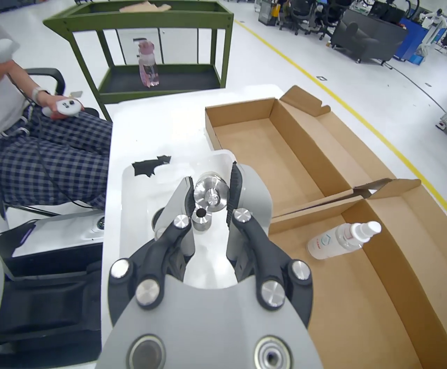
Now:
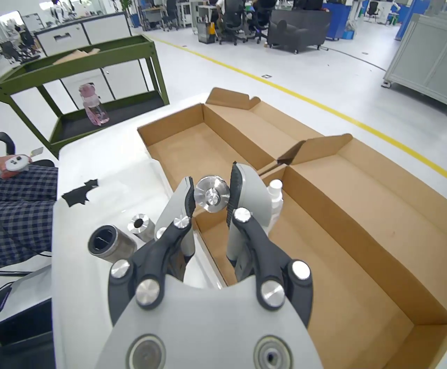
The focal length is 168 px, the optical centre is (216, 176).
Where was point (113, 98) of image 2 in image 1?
[161, 61]
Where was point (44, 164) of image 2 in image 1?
[92, 113]
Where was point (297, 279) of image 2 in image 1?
on the gripper
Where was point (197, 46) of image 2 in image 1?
[255, 25]
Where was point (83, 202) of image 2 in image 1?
[149, 175]
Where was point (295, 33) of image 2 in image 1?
[363, 40]
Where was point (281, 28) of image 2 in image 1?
[350, 31]
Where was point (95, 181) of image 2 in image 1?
[169, 158]
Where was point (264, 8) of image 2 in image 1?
[338, 5]
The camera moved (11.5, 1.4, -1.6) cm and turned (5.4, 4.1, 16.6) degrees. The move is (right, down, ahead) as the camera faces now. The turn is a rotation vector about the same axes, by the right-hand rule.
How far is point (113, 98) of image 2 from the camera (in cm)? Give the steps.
Same point in image 1: (161, 61)
Lens distortion: small
Corrected for the turn = (161, 61) rotated by (-5.4, -4.1, -16.6) degrees = (123, 101)
Disparity in x = 123 - 113 = 10 px
Pixels from centre = 123 - 216 = -93 px
Depth = (focal length * move right - pixels from centre * move ahead) / disparity = (168 * 11.5 - (-93) * (-1.6)) / 10 = (1932 - 148.8) / 10 = 1783.2 / 10 = 178.3 cm
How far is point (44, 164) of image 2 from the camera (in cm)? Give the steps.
Same point in image 1: (92, 113)
Lens distortion: too large to triangulate
Depth: about 69.9 cm
